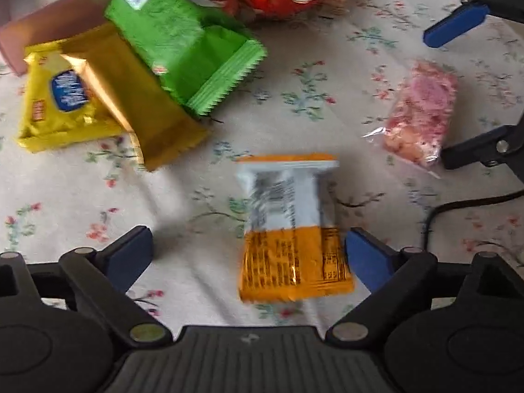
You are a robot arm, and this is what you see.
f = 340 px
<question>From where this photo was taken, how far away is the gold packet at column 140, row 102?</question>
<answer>about 171 millimeters</answer>
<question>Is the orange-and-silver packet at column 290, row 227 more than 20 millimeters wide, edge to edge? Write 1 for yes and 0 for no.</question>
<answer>1</answer>
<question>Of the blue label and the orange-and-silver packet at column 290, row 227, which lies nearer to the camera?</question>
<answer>the orange-and-silver packet</answer>
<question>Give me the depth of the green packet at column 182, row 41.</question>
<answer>about 162 millimeters</answer>
